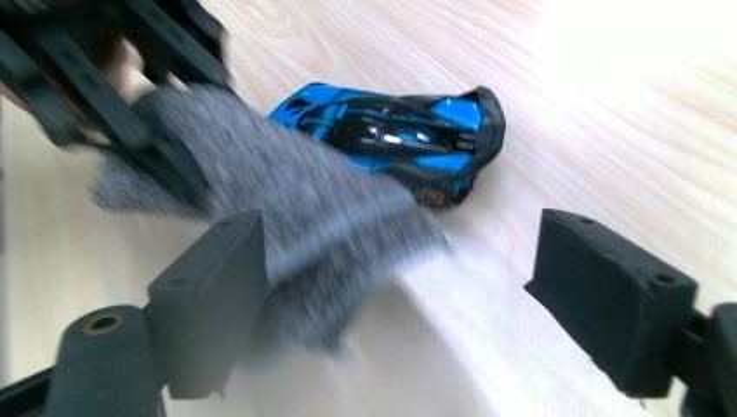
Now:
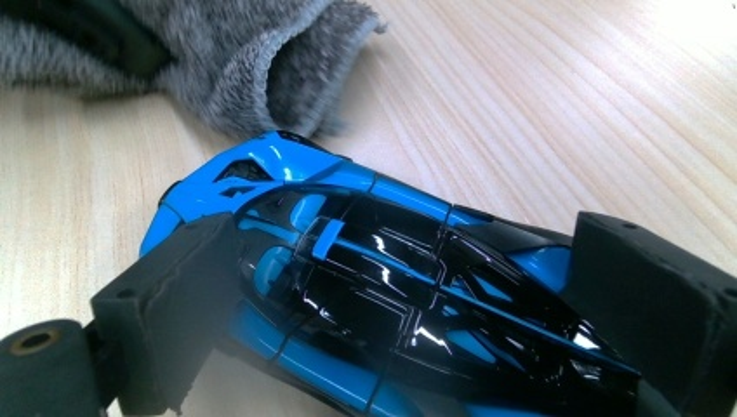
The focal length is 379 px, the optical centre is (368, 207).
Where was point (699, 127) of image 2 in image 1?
[534, 46]
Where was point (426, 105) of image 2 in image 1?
[380, 65]
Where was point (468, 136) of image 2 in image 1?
[405, 75]
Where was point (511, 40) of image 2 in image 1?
[427, 22]
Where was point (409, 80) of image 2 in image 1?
[369, 55]
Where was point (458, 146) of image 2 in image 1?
[400, 81]
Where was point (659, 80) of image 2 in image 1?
[513, 26]
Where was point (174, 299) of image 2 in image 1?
on the gripper
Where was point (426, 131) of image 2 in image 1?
[382, 77]
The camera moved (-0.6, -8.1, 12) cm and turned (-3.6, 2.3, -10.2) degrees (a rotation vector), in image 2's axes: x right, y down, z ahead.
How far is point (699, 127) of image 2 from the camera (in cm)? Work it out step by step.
Same point in image 1: (534, 46)
Lens distortion: small
With the camera's turn undone = (534, 46) rotated by (3.6, -2.3, 10.2) degrees = (548, 52)
Shift in x = 548 - 699 = -151 px
Pixels from centre = 548 - 368 = 180 px
Depth = (focal length * move right - pixels from centre * move ahead) / shift = (379 * (-0.6) - 180 * 12) / (-151) = (-227.4 - 2160) / (-151) = -2387.4 / (-151) = 15.8 cm
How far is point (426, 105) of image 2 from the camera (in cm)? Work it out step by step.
Same point in image 1: (380, 65)
Lens distortion: small
With the camera's turn undone = (380, 65) rotated by (3.6, -2.3, 10.2) degrees = (393, 41)
Shift in y = 41 - 105 = -64 px
Pixels from centre = 41 - 207 = -166 px
Depth = (focal length * move down - pixels from centre * move ahead) / shift = (379 * (-8.1) - (-166) * 12) / (-64) = (-3069.9 - (-1992)) / (-64) = -1077.9 / (-64) = 16.8 cm
